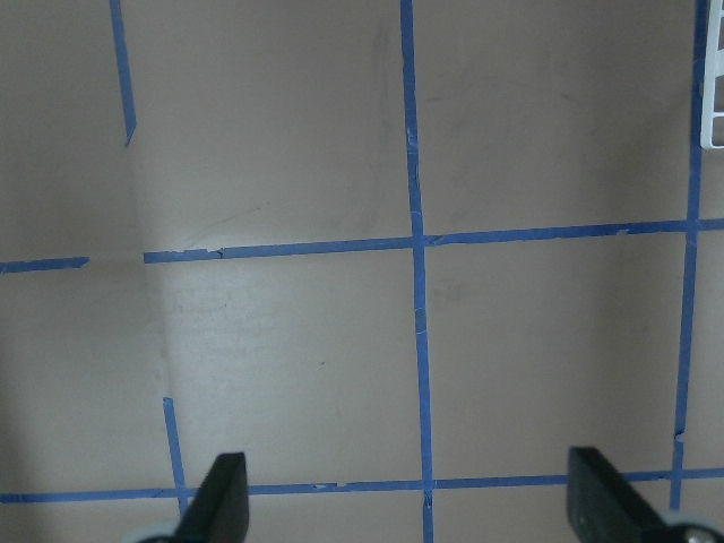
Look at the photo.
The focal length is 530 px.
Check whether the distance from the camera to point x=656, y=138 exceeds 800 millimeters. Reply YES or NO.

NO

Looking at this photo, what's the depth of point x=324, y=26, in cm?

43.7 centimeters

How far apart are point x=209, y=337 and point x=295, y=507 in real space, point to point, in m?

0.192 meters

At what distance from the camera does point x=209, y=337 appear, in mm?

494 millimeters

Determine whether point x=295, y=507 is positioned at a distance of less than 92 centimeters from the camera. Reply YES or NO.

YES

